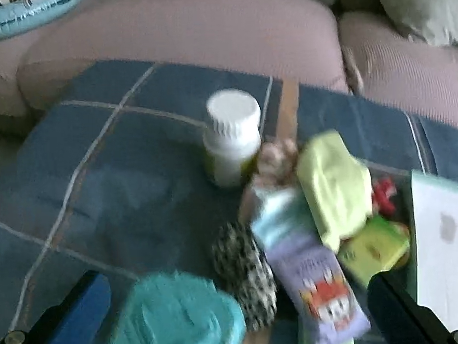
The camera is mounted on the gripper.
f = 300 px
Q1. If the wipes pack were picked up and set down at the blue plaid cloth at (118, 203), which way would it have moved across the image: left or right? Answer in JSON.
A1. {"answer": "left"}

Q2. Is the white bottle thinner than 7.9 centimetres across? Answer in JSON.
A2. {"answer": true}

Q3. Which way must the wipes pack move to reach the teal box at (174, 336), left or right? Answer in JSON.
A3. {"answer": "left"}

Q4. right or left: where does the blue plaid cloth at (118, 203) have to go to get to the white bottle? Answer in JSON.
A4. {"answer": "right"}

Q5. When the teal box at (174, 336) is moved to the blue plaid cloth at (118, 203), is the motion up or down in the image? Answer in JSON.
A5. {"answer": "up"}

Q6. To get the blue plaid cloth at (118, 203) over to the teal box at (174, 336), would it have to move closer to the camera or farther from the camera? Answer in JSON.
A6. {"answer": "closer"}

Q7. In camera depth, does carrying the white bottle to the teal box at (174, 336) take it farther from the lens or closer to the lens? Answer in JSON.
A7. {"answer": "closer"}

